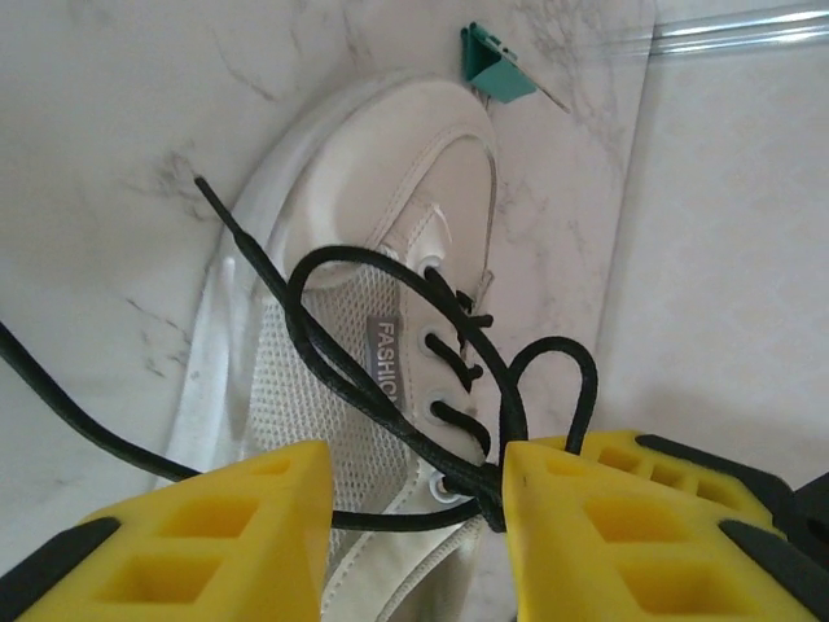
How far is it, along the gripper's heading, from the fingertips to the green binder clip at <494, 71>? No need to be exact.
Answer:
20cm
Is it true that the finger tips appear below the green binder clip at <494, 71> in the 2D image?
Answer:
Yes
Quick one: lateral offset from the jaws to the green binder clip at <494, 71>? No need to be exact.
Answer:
Right: 3cm
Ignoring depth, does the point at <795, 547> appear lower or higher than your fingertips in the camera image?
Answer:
Lower
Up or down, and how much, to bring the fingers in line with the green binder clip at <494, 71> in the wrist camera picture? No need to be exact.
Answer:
Up: 5cm
